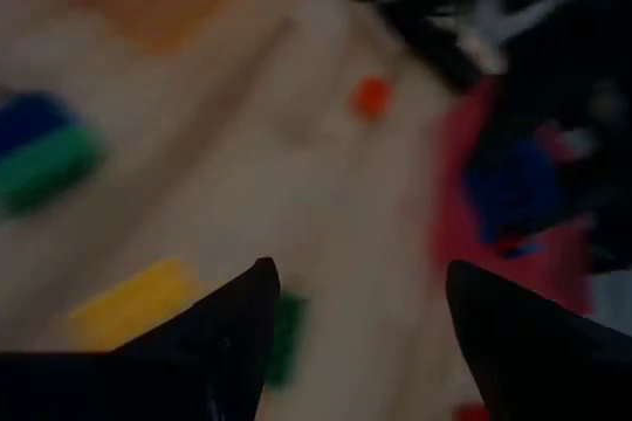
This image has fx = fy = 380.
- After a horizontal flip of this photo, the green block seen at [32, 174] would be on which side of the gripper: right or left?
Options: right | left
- right
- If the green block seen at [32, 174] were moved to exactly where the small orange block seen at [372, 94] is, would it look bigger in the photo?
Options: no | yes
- no
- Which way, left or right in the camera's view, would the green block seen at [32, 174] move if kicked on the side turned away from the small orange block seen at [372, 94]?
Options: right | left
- right
